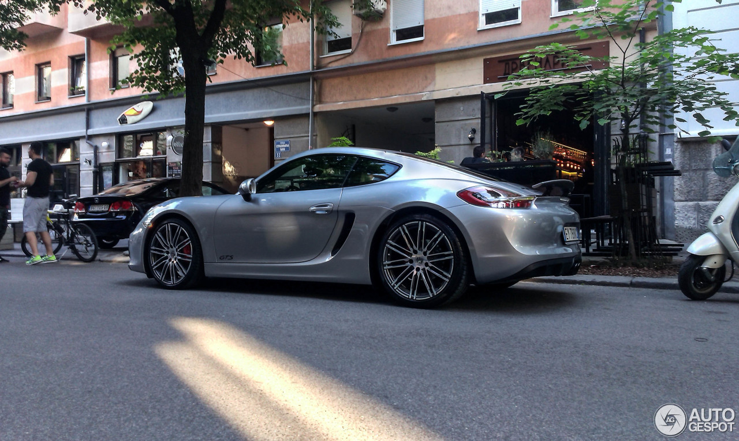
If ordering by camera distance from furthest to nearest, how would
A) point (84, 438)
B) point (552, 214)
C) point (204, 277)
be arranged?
1. point (204, 277)
2. point (552, 214)
3. point (84, 438)

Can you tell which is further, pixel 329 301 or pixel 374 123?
pixel 374 123

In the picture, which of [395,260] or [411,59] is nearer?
[395,260]

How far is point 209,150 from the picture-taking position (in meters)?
19.3

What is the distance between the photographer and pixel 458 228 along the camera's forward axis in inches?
193

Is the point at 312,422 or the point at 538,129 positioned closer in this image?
the point at 312,422

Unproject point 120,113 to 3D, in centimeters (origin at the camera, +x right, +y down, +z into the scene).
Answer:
(-854, -368, 2123)

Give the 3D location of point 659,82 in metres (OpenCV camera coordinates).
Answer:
(3.38, -1.61, 7.21)

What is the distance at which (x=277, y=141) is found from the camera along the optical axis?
17719 millimetres

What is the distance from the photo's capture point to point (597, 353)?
3695mm

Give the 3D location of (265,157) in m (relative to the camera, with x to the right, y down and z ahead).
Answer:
(-3.46, -2.09, 20.58)

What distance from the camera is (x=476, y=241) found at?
480cm

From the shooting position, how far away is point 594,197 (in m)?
13.3

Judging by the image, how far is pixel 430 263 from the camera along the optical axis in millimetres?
5023

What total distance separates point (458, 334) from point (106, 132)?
20.2 meters

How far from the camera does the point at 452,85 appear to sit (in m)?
14.8

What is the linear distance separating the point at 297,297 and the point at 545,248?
2.36 m

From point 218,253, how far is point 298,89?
38.9 feet

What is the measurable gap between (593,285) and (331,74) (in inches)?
453

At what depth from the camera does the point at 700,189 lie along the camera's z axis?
11570mm

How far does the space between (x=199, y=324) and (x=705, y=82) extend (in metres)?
6.20

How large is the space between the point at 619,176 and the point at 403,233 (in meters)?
4.04

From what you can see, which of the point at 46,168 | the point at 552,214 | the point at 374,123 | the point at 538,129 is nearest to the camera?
the point at 552,214
